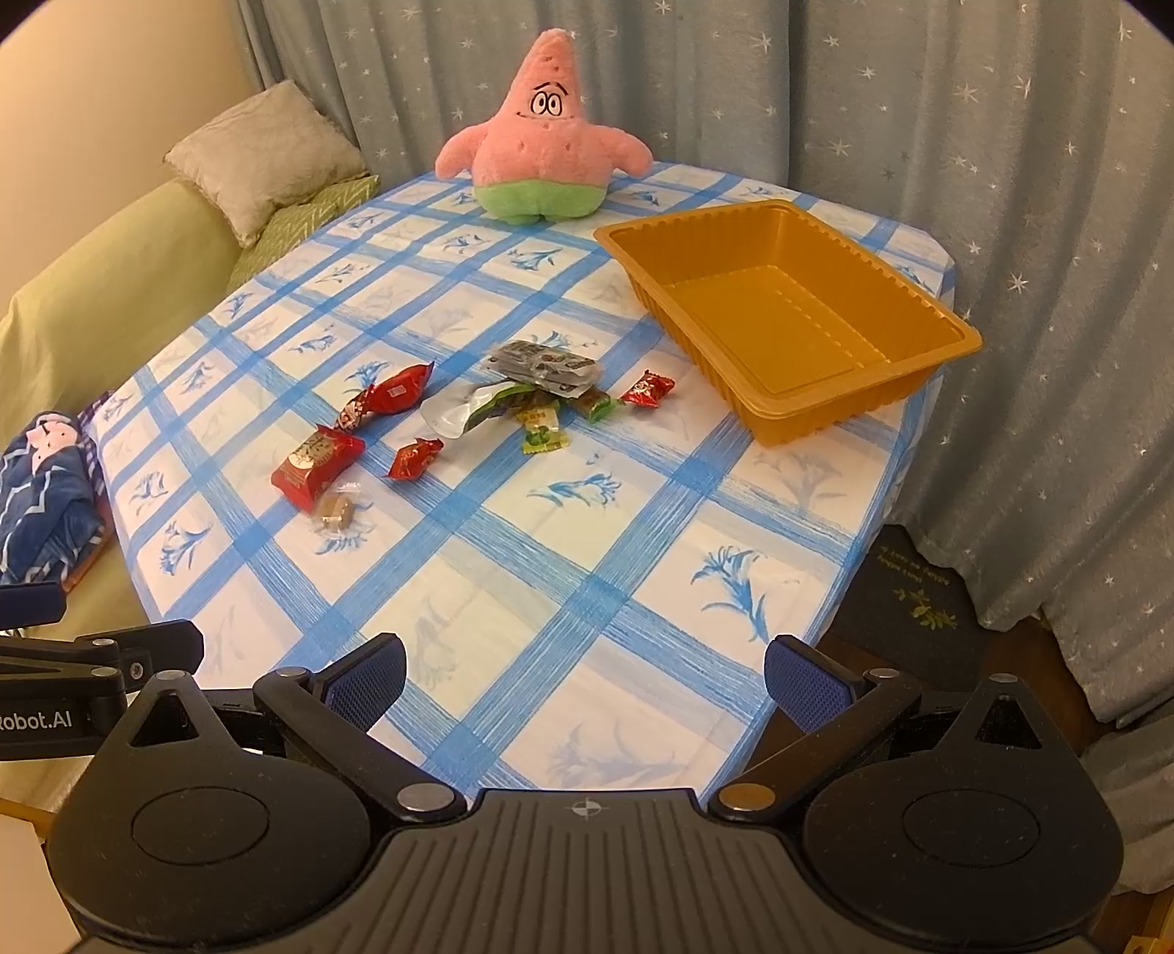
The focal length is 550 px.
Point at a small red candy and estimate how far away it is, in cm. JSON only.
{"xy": [415, 457], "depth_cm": 36.0}
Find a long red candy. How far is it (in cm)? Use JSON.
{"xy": [387, 393], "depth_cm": 40.2}
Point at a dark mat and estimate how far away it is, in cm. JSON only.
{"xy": [914, 610], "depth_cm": 102.1}
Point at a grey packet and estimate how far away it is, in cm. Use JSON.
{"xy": [545, 364], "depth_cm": 36.9}
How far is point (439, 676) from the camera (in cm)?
28.2
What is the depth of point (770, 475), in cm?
34.4
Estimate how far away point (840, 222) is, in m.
0.574
